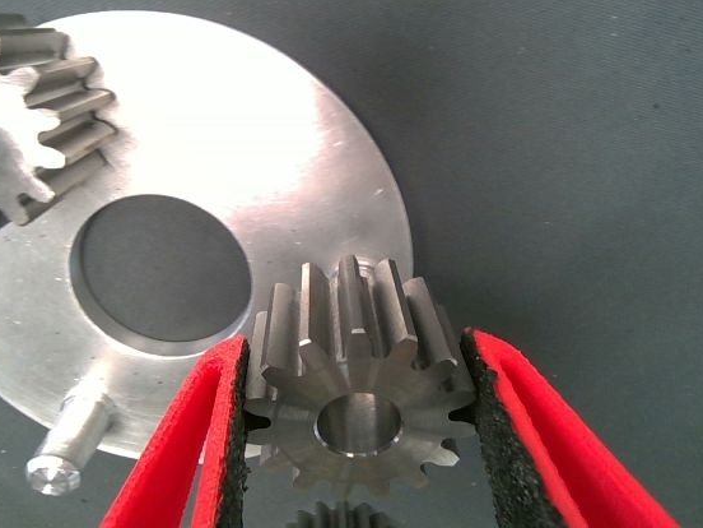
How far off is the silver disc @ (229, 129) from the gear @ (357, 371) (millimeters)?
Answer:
64 mm
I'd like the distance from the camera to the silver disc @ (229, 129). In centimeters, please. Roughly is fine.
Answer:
12 cm
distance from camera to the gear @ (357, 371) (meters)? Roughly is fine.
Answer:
0.08 m
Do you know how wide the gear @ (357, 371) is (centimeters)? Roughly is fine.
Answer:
4 cm
